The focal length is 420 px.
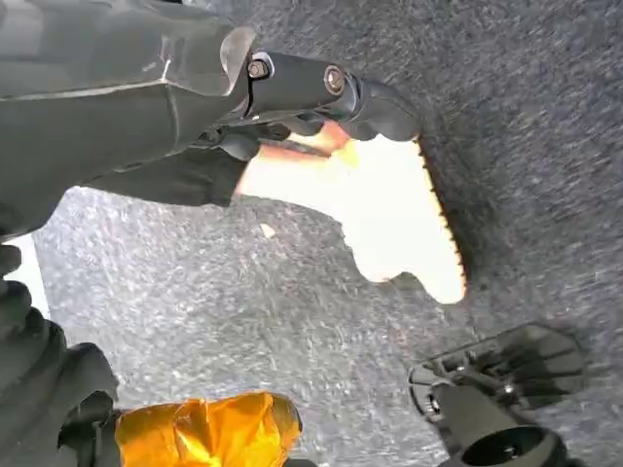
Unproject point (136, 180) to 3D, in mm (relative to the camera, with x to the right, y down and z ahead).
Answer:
(-198, -60, 471)

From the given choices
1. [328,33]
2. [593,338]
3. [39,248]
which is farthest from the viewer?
[39,248]

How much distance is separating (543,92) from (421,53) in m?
0.183

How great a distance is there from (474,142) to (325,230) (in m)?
0.275

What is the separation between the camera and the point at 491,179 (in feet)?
1.850

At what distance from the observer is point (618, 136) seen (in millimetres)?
483

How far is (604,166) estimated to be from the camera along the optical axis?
0.492 m

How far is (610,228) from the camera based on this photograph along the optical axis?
1.604 ft

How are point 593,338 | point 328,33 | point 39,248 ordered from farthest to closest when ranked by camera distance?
1. point 39,248
2. point 328,33
3. point 593,338

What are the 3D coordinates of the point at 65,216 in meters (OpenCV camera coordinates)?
(-0.747, -0.052, 1.261)

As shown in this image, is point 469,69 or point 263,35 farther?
point 263,35

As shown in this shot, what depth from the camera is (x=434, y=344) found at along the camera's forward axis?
612 mm

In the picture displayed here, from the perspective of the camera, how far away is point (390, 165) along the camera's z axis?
0.487 m

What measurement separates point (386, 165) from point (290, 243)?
0.317m

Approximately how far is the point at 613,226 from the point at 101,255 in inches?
45.09

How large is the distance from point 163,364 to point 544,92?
940mm

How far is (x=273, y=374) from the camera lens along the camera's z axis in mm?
794

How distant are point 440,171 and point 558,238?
0.583 ft

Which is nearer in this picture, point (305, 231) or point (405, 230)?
point (405, 230)

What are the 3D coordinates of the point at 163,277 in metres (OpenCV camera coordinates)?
(-0.351, 0.105, 0.986)

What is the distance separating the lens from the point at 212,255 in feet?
2.906

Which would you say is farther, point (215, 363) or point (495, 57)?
point (215, 363)

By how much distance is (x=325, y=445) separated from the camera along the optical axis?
729 mm
